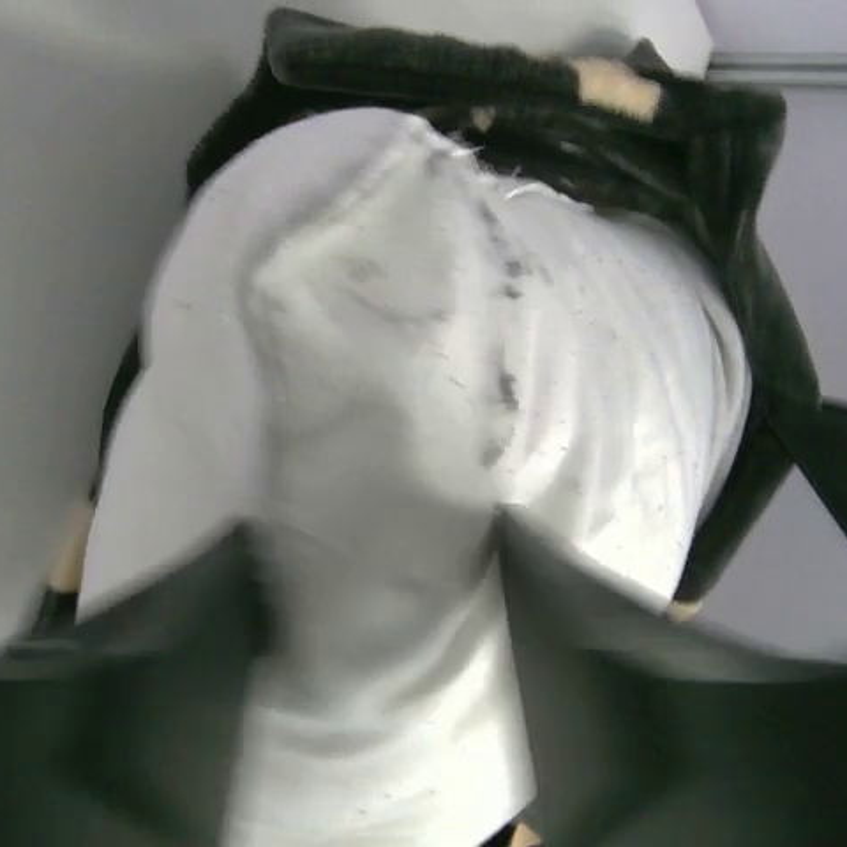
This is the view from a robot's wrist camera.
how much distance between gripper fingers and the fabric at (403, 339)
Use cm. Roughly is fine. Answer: 4 cm
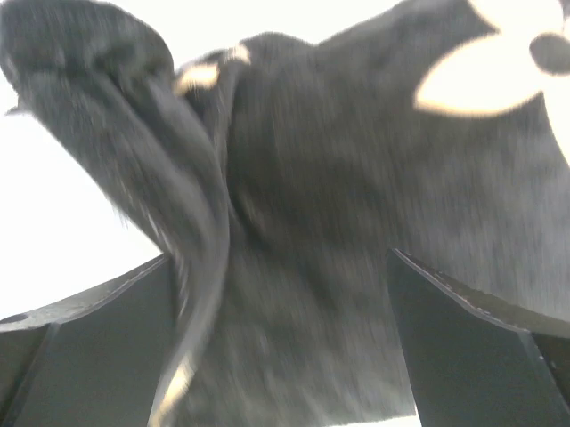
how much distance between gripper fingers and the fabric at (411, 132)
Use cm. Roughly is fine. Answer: 12 cm
